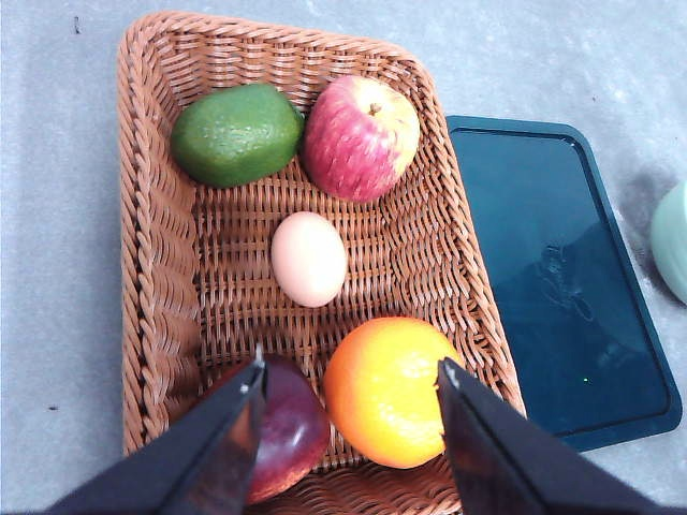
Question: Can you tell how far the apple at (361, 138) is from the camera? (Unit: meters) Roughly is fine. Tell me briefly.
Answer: The distance between the lens and the apple at (361, 138) is 0.28m.

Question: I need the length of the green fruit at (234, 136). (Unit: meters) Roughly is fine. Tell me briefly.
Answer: The maximum extent of the green fruit at (234, 136) is roughly 0.08m.

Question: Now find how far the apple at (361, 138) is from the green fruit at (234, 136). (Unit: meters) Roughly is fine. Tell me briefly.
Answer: A string stretched from the green fruit at (234, 136) to the apple at (361, 138) would measure 0.07m.

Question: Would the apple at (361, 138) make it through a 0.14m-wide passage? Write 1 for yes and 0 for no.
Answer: 1

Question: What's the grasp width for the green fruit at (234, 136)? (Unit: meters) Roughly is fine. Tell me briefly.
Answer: The breadth of the green fruit at (234, 136) is about 0.05m.

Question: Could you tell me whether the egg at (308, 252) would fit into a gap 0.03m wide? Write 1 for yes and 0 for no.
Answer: 0

